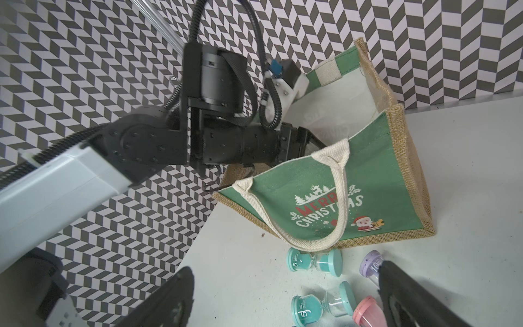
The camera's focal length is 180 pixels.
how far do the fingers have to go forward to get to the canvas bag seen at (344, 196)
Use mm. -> ~114 millimeters.
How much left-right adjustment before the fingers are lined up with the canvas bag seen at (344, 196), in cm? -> Right: 7.6 centimeters.
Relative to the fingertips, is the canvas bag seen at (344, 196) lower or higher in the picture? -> Higher.
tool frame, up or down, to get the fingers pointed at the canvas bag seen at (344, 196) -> Down.
